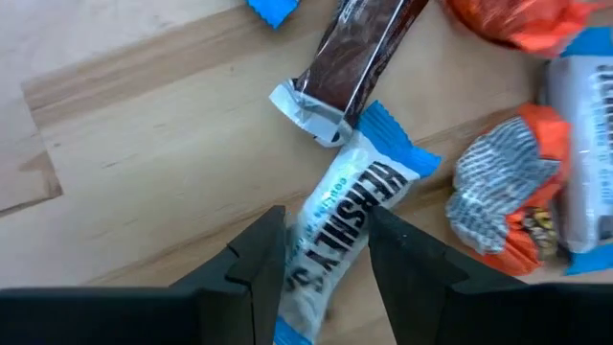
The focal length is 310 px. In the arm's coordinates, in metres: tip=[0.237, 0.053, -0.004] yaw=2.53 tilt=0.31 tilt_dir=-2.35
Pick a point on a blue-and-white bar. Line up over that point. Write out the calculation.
Blue-and-white bar: at (347, 213)
Where the gripper would land: (334, 223)
Gap right in the picture ≈ 0.004 m
Gap up in the picture ≈ 0.005 m
Picture right, in the arm's axes = (cos(yaw), sin(yaw)) = (cos(2.53), sin(2.53)) = (-0.819, 0.574)
Picture up, in the arm's axes = (-sin(yaw), cos(yaw)) = (-0.574, -0.819)
Move = gap right × picture right + gap up × picture up = 0.004 × (-0.819, 0.574) + 0.005 × (-0.574, -0.819) = (-0.006, -0.002) m
Goal = tip + move = (0.237, 0.053) + (-0.006, -0.002) = (0.231, 0.051) m
Length of the move = √((-0.006)² + (-0.002)²) = 0.006 m
Lined up before the move (within 0.02 m)? 0.006 < 0.02, so yes
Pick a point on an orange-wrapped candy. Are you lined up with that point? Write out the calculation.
Orange-wrapped candy: at (508, 196)
Where the gripper would land: (334, 223)
Gap right in the picture ≈ 0.058 m
Gap up in the picture ≈ 0.010 m
Picture right, in the arm's axes = (cos(yaw), sin(yaw)) = (cos(2.53), sin(2.53)) = (-0.819, 0.574)
Picture up, in the arm's axes = (-sin(yaw), cos(yaw)) = (-0.574, -0.819)
Move = gap right × picture right + gap up × picture up = 0.058 × (-0.819, 0.574) + 0.010 × (-0.574, -0.819) = (-0.053, 0.025) m
Goal = tip + move = (0.237, 0.053) + (-0.053, 0.025) = (0.184, 0.078) m
Length of the move = √((-0.053)² + 0.025²) = 0.059 m
Lined up (within 0.02 m)? 0.059 ≥ 0.02, so no
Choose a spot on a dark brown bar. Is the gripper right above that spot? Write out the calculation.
Dark brown bar: at (359, 48)
Where the gripper would land: (334, 223)
Gap right in the picture ≈ 0.008 m
Gap up in the picture ≈ 0.060 m
Picture right, in the arm's axes = (cos(yaw), sin(yaw)) = (cos(2.53), sin(2.53)) = (-0.819, 0.574)
Picture up, in the arm's axes = (-sin(yaw), cos(yaw)) = (-0.574, -0.819)
Move = gap right × picture right + gap up × picture up = 0.008 × (-0.819, 0.574) + 0.060 × (-0.574, -0.819) = (-0.041, -0.045) m
Goal = tip + move = (0.237, 0.053) + (-0.041, -0.045) = (0.196, 0.008) m
Length of the move = √((-0.041)² + (-0.045)²) = 0.061 m
Lined up (within 0.02 m)? 0.061 ≥ 0.02, so no
